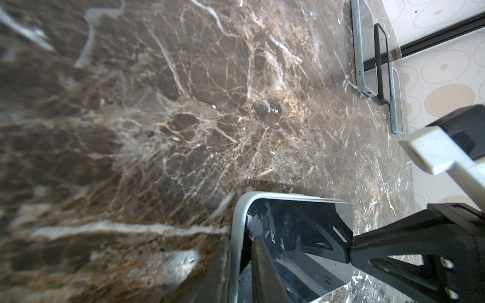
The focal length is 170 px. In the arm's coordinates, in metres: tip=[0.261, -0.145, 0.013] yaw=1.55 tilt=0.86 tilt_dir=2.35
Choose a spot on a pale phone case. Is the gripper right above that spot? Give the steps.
Pale phone case: at (237, 223)
Going straight down, the gripper lands at: (239, 249)
Error right in the picture ≈ -0.001 m
Error up in the picture ≈ 0.014 m
Picture right, in the arm's axes = (cos(yaw), sin(yaw)) = (cos(1.55), sin(1.55)) = (0.021, 1.000)
Picture up, in the arm's axes = (-sin(yaw), cos(yaw)) = (-1.000, 0.021)
Move = error right × picture right + error up × picture up = -0.001 × (0.021, 1.000) + 0.014 × (-1.000, 0.021) = (-0.014, -0.001) m
Target = tip + move = (0.261, -0.145) + (-0.014, -0.001) = (0.247, -0.146) m
Length of the move = √((-0.014)² + (-0.001)²) = 0.014 m
Lined up (within 0.02 m)? 0.014 < 0.02, so yes
